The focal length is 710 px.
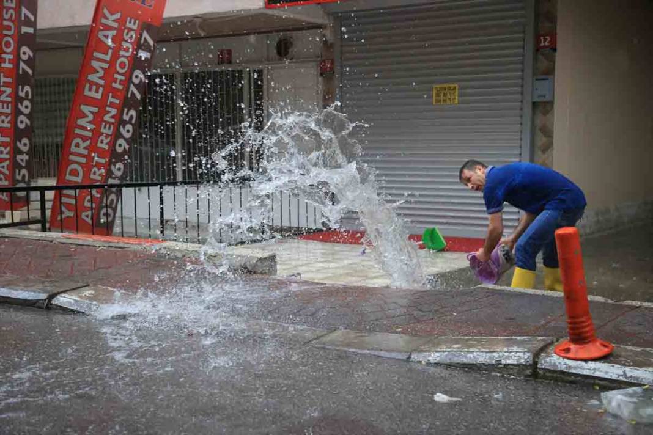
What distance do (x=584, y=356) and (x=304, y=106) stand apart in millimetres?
8956

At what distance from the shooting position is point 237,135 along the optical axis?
13.3 meters

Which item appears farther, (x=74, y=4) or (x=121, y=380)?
(x=74, y=4)

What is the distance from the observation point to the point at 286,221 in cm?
1289

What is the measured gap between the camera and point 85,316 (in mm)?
5871

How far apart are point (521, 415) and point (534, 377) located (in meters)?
0.61

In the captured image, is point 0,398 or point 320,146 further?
point 320,146

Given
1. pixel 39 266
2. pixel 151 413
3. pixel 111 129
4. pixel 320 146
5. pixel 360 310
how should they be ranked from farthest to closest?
pixel 320 146
pixel 111 129
pixel 39 266
pixel 360 310
pixel 151 413

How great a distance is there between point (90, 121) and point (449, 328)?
6.82 meters

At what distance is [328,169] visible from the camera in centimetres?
905

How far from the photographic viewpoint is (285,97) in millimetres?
12609

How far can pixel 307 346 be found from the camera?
4.84 meters

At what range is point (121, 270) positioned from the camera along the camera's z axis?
7.21 meters

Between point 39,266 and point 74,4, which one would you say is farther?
point 74,4

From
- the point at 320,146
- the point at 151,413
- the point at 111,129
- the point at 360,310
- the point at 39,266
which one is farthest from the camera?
the point at 320,146

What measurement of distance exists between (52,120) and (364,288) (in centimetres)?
1172

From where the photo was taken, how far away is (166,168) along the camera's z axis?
14.3 metres

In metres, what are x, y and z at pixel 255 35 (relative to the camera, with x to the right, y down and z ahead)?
(-1.29, -3.31, 12.80)

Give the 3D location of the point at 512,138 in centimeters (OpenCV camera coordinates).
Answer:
(280, -118, 1063)

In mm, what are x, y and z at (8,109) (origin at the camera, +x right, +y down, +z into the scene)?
(-4998, -1698, 11109)

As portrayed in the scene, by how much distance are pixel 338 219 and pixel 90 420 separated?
28.5ft

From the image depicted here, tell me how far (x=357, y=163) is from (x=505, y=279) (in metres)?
4.33

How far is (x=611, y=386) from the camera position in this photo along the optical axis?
391 cm
